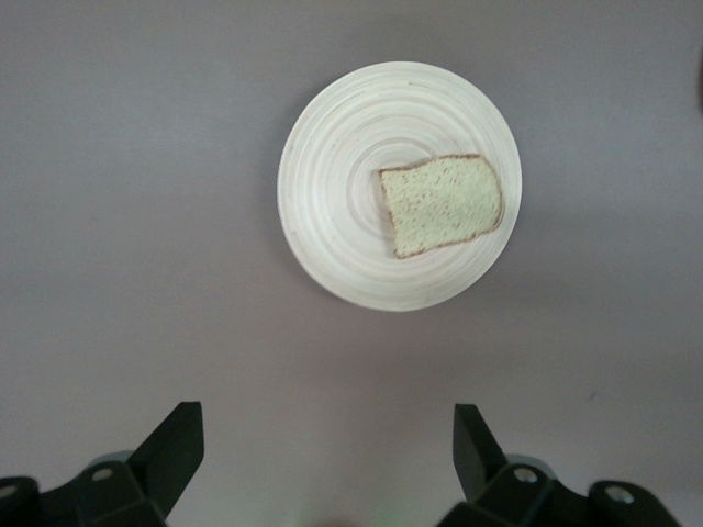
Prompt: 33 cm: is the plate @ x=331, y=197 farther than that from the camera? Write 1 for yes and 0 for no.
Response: 1

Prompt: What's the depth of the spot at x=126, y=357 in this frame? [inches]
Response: 23.5 in

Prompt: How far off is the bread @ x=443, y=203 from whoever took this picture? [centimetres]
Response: 53.5 cm

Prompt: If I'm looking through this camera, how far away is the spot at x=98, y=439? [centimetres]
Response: 62.4 cm

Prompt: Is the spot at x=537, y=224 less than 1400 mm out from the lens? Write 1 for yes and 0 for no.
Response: 1

